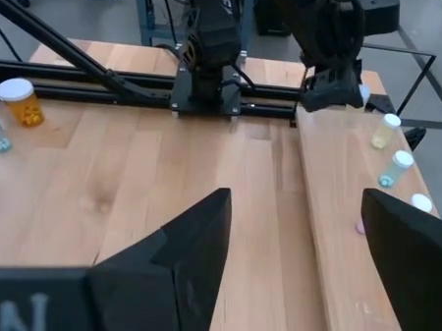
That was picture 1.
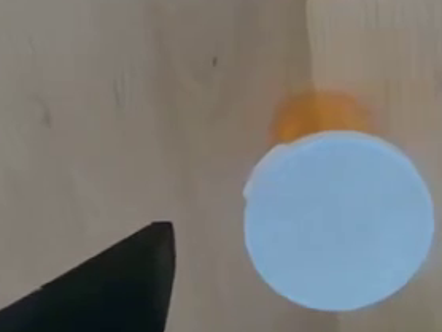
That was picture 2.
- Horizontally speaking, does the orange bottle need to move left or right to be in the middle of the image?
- left
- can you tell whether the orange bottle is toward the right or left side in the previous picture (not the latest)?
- left
